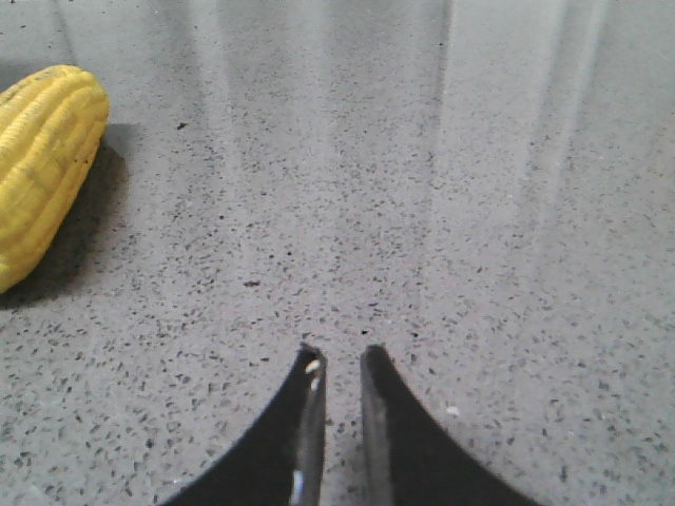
Where along the depth axis is point (501, 296), counting from the camera?
A) 0.40 metres B) 0.28 metres C) 0.19 metres D) 0.13 metres
C
From the camera's point of view, which is nearer: point (174, 197) or point (439, 289)?
A) point (439, 289) B) point (174, 197)
A
Camera-to-point (138, 185) range?
A) 1.45 metres B) 0.46 metres C) 0.82 metres D) 0.26 metres
D
Report the depth value at point (366, 320).
A) 0.18 metres B) 0.09 metres
A
Measured from the camera, is point (563, 203) farther than point (537, 485)?
A) Yes B) No
A
Estimate, in the real 3D scene, the distance from point (439, 289) to point (174, 197).
A) 0.13 metres B) 0.08 metres
A
